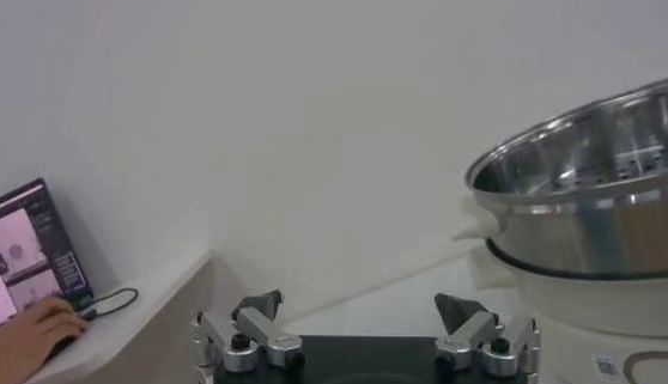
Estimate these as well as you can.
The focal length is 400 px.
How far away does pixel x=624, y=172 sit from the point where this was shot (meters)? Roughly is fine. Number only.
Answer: 0.45
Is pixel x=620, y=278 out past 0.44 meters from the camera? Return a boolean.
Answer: false
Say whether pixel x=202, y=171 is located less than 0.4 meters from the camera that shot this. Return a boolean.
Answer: false
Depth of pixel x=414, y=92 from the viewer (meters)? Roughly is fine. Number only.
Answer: 0.69
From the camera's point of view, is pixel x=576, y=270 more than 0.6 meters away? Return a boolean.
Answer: false
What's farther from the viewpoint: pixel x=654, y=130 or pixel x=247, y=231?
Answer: pixel x=247, y=231
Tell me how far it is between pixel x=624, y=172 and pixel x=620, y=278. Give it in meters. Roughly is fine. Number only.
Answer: 0.23
